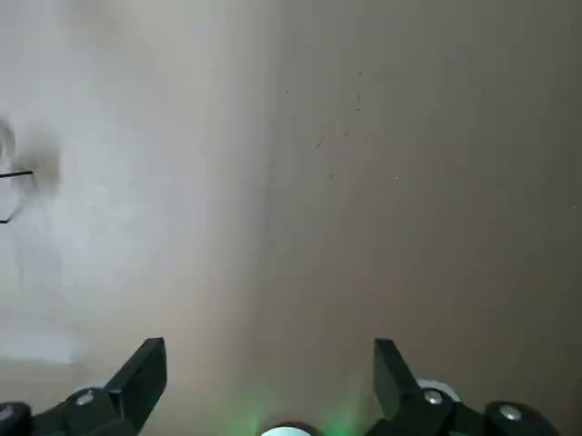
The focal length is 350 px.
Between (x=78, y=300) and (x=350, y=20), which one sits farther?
(x=78, y=300)

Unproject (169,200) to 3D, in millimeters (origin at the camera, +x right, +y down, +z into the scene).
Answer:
(-216, -34, 618)

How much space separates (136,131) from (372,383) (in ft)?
2.079

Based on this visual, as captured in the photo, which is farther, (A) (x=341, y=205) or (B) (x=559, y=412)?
(B) (x=559, y=412)

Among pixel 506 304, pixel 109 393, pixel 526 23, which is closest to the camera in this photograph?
pixel 109 393

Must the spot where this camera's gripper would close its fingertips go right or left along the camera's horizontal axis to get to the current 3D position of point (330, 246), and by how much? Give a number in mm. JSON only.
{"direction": "right", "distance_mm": 76}

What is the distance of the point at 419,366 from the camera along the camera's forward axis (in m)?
0.666

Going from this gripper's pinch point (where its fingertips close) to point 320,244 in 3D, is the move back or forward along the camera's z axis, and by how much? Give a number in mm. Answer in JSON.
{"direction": "forward", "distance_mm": 469}

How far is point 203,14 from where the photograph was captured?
55.6cm

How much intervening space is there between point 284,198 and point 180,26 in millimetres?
323

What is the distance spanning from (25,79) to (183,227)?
0.357 m

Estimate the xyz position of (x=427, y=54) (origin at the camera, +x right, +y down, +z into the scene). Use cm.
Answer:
(21.6, -26.2, 55.6)

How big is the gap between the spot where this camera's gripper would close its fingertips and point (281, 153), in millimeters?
471

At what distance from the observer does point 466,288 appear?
63.3cm

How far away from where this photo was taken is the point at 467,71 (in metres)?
0.559

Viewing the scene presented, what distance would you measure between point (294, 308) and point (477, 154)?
0.415m

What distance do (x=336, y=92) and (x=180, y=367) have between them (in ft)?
1.917

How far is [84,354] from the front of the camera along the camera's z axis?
0.682 meters

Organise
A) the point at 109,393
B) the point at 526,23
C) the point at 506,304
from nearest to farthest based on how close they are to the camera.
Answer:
the point at 109,393 < the point at 526,23 < the point at 506,304

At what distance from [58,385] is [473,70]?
3.140 ft

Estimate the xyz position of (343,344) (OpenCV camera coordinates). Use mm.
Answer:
(96, 236, 662)

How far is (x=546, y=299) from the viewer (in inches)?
24.86

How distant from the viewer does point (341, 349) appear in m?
0.664

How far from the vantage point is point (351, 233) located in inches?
24.37

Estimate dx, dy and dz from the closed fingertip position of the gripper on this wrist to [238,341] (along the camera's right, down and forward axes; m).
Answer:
(-0.093, 0.178, 0.512)

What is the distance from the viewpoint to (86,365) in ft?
2.253

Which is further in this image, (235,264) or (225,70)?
(235,264)
